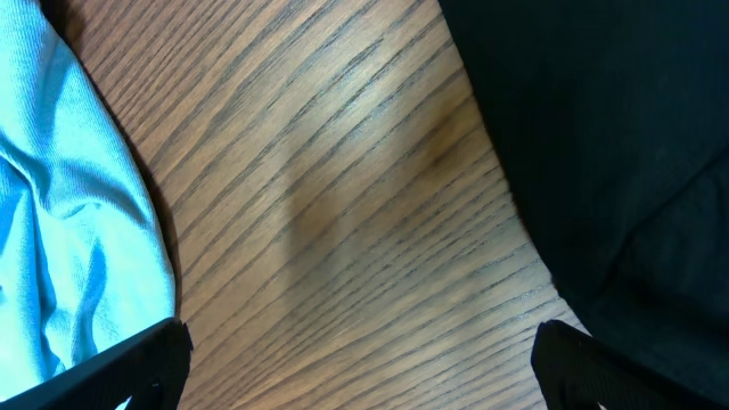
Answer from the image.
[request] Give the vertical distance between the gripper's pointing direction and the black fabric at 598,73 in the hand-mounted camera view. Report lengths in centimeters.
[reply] 5.9 centimetres up
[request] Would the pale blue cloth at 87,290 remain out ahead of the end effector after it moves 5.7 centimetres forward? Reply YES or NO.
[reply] YES
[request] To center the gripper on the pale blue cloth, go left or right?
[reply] left
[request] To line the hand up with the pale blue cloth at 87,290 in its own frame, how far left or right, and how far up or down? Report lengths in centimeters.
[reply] 13.8 centimetres left, 4.6 centimetres down
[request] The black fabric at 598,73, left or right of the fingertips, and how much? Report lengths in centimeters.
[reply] 8.2 centimetres right
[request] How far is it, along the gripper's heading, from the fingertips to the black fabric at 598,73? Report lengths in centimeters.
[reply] about 6.4 centimetres
